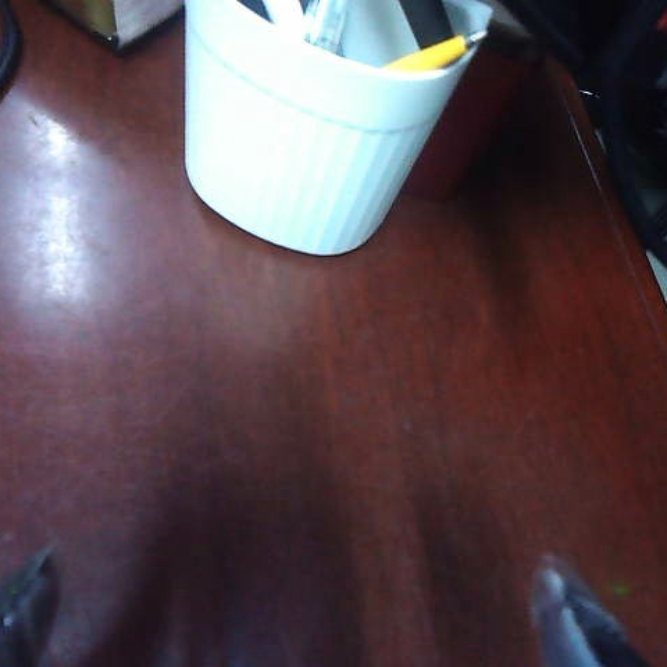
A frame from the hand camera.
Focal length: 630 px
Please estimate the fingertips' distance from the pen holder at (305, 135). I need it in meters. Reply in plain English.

The distance separating the pen holder at (305, 135) from the fingertips is 0.135 meters.

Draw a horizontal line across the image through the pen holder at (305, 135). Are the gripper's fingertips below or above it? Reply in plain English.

The gripper's fingertips appear below the pen holder at (305, 135) in the image.

